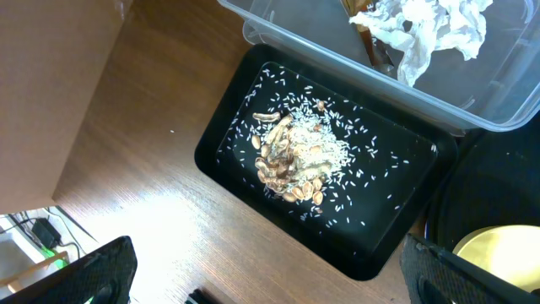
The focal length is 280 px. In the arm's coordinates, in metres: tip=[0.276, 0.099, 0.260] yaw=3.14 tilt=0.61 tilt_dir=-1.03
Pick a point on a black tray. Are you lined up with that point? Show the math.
Black tray: pixel (357, 244)
Going straight down, the gripper lands at: (341, 191)
Gap right in the image: about 0.019 m
Gap up in the image: about -0.065 m
Image right, in the arm's axes = (cos(yaw), sin(yaw)) = (cos(3.14), sin(3.14)) = (-1.000, 0.002)
Image up, in the arm's axes = (-sin(yaw), cos(yaw)) = (-0.002, -1.000)
Move = gap right * image right + gap up * image up = 0.019 * (-1.000, 0.002) + (-0.065) * (-0.002, -1.000) = (-0.019, 0.065) m
New position = tip + move = (0.276, 0.099) + (-0.019, 0.065) = (0.257, 0.164) m
Length of the move = sqrt((-0.019)^2 + 0.065^2) = 0.068 m
Lined up (within 0.02 m)? 0.068 >= 0.02, so no
